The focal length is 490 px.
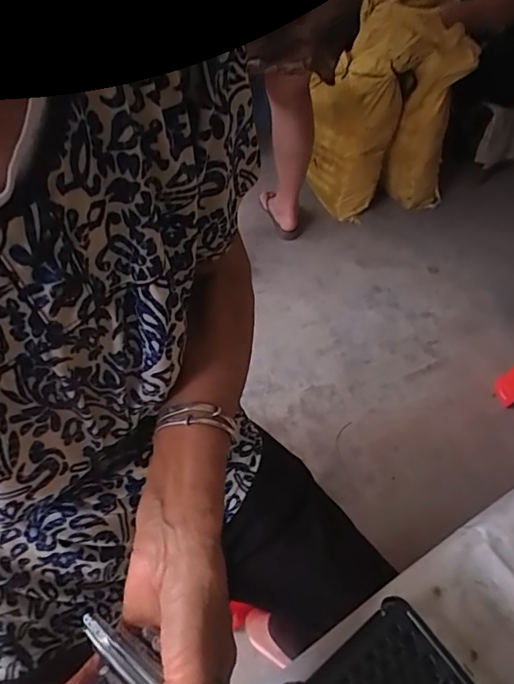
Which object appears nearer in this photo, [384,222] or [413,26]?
[413,26]

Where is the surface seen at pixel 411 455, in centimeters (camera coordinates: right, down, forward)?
(37.0, 27.0, 115.4)

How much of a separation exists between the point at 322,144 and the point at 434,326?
668 millimetres

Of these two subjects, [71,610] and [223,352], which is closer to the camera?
[223,352]

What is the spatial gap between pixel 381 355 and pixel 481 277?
0.430m

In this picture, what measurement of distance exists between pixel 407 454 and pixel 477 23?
1206 mm

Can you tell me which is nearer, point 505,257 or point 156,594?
point 156,594

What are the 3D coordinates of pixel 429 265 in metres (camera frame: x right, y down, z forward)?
(0.557, -0.247, 1.567)

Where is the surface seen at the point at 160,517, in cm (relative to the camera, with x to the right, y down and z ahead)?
(-5.7, 10.5, 28.9)

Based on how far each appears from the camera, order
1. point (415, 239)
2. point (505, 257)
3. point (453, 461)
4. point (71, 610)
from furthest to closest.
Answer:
1. point (415, 239)
2. point (505, 257)
3. point (453, 461)
4. point (71, 610)

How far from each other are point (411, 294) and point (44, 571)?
51.53 inches

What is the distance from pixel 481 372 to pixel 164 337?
3.934ft

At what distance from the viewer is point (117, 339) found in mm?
290

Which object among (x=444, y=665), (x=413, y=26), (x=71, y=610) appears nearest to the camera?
(x=444, y=665)

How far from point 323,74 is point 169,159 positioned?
3.101 ft

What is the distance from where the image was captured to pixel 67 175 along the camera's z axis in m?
0.212

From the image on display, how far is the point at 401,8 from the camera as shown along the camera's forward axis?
1388 millimetres

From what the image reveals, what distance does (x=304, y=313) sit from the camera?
1433 mm

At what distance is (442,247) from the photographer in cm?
161.0

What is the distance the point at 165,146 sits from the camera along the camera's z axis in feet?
0.827

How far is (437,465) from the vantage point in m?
1.131

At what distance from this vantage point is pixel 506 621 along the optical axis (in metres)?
0.418

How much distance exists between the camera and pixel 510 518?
46.7 cm
